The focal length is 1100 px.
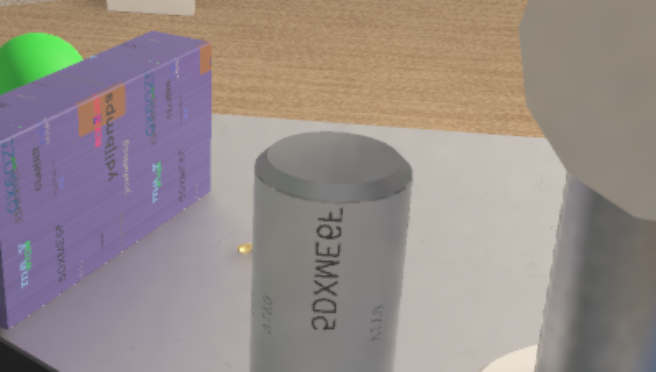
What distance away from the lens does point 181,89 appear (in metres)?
0.600

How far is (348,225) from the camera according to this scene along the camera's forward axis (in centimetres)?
35.1

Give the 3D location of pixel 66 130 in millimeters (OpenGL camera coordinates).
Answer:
(-123, 26, -513)

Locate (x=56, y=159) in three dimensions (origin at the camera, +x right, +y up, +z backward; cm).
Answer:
(-12.7, 1.2, -51.1)

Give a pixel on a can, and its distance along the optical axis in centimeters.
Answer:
(325, 317), 36.4 centimeters

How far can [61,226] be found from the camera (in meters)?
0.526

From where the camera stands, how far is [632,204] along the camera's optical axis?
316mm

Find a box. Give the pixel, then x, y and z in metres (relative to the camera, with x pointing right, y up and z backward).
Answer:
(68, 172), at (-0.124, 0.006, -0.521)

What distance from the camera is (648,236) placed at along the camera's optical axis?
33.5 centimetres

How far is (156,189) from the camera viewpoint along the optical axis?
599mm

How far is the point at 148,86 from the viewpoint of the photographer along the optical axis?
1.868 ft

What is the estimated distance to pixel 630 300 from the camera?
13.58 inches
